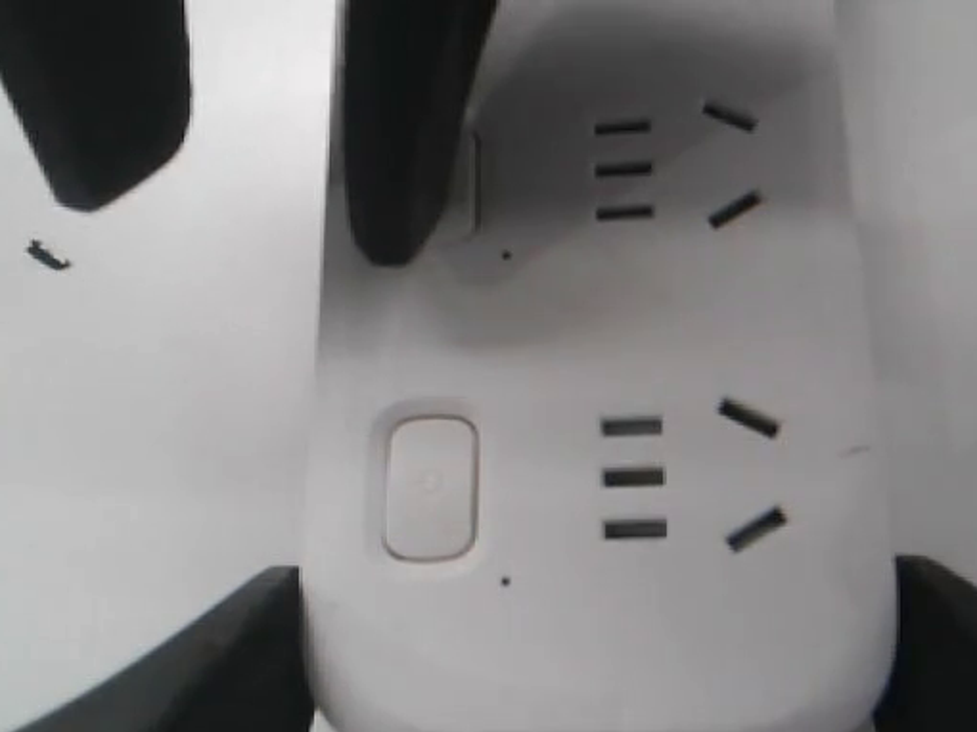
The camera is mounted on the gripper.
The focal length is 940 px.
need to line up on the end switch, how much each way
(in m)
0.020 meters left and 0.025 meters up
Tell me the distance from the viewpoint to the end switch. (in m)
0.111 meters
